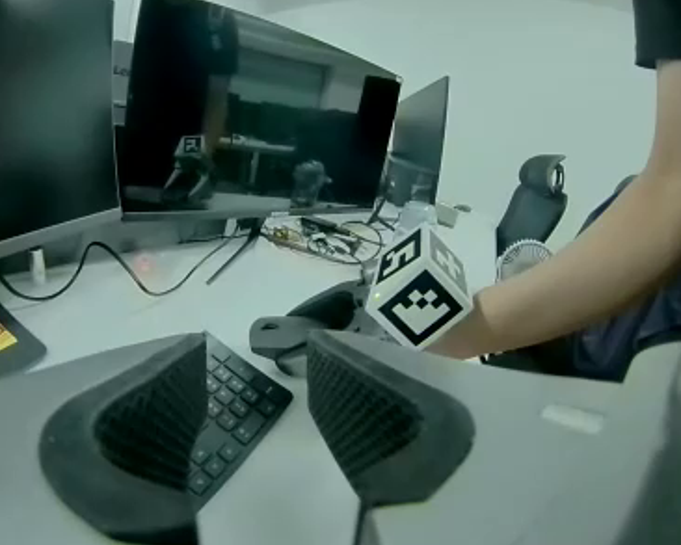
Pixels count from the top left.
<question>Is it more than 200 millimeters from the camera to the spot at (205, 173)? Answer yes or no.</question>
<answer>yes</answer>
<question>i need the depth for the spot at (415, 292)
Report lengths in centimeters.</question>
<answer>23.4 centimeters</answer>
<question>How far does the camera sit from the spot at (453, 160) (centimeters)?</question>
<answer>237.4 centimeters</answer>
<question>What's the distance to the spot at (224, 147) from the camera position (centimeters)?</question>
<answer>40.5 centimeters</answer>
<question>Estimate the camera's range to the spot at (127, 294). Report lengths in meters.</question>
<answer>0.359 meters</answer>
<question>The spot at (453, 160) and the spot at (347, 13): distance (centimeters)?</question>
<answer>188.9 centimeters</answer>
